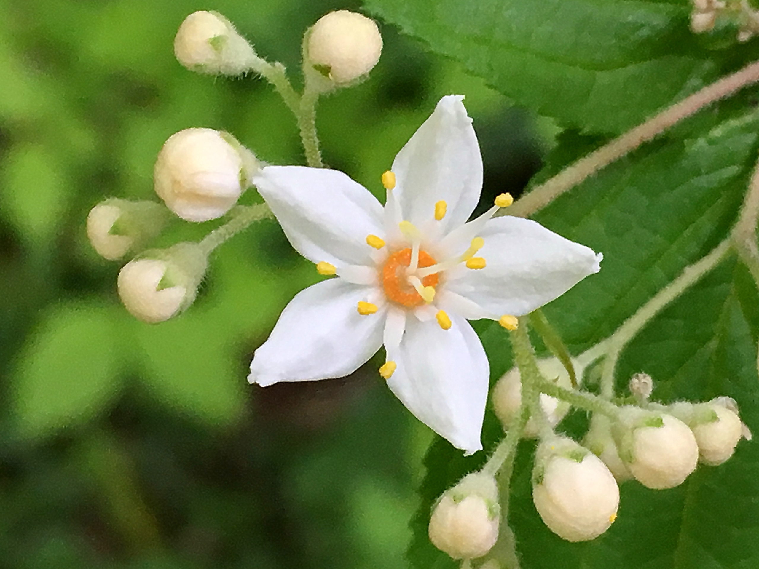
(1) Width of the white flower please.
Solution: approx. 0.019 metres
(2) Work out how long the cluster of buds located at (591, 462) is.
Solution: approx. 0.019 metres
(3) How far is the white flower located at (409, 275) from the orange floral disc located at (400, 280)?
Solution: approx. 0.001 metres
